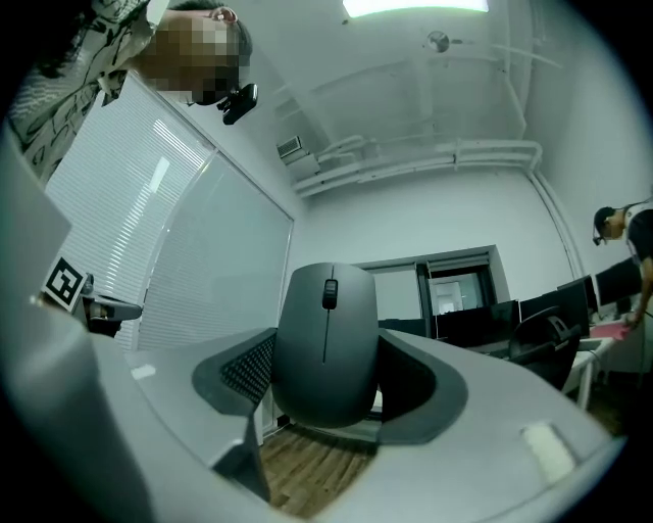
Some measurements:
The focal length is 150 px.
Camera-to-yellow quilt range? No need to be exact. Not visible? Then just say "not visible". not visible
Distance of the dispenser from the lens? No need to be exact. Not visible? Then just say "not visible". not visible
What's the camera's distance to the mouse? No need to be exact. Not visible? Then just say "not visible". approx. 92 millimetres
